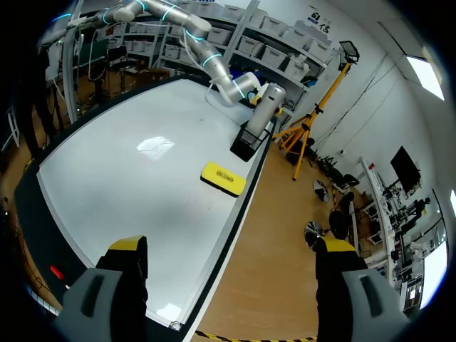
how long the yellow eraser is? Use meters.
around 0.111 m
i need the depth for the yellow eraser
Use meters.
It's about 0.367 m away.
